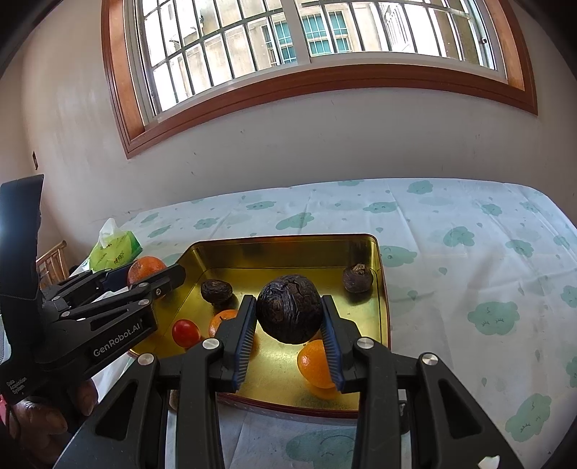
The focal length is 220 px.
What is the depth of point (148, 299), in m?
0.120
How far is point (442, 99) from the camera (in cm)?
38.0
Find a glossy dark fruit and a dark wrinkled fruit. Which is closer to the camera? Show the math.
Glossy dark fruit: pixel (289, 308), depth ~ 10.2 cm
Dark wrinkled fruit: pixel (217, 292), depth ~ 23.8 cm
Depths: 10.2 < 23.8
Closer: glossy dark fruit
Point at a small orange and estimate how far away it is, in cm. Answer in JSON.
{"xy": [145, 266], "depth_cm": 15.7}
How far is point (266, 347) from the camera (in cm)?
19.5
